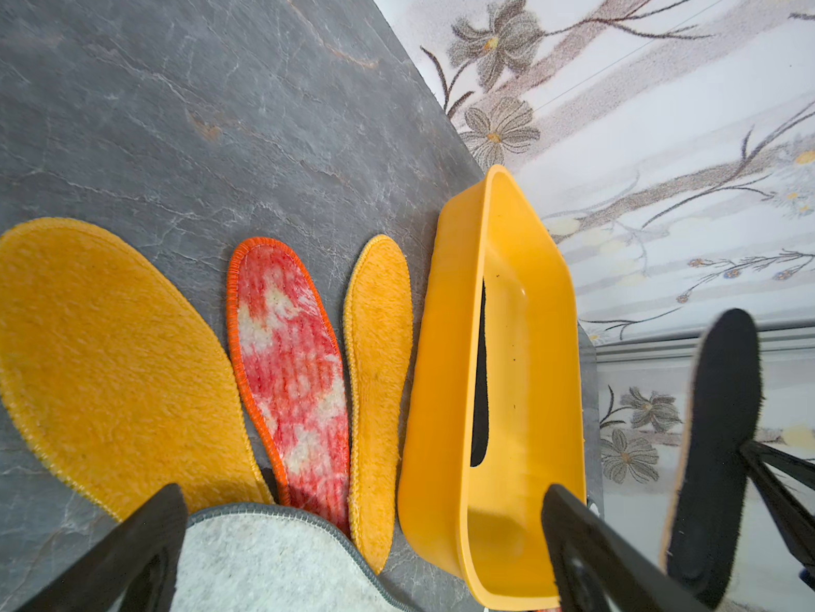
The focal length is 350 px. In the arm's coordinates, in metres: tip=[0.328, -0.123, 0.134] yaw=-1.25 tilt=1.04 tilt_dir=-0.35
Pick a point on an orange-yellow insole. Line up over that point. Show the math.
Orange-yellow insole: pixel (103, 366)
Where the gripper would land: (203, 463)
Gap right in the image ≈ -0.047 m
Gap up in the image ≈ 0.040 m
Image right, in the arm's axes = (cos(yaw), sin(yaw)) = (cos(-1.25), sin(-1.25)) = (0.315, -0.949)
Image up, in the arm's axes = (-sin(yaw), cos(yaw)) = (0.949, 0.315)
Move = gap right * image right + gap up * image up = -0.047 * (0.315, -0.949) + 0.040 * (0.949, 0.315) = (0.023, 0.057) m
New position = tip + move = (0.328, -0.123) + (0.023, 0.057) = (0.351, -0.066) m
Length of the move = sqrt(0.023^2 + 0.057^2) = 0.061 m
Already lined up (within 0.02 m)? 0.061 >= 0.02, so no
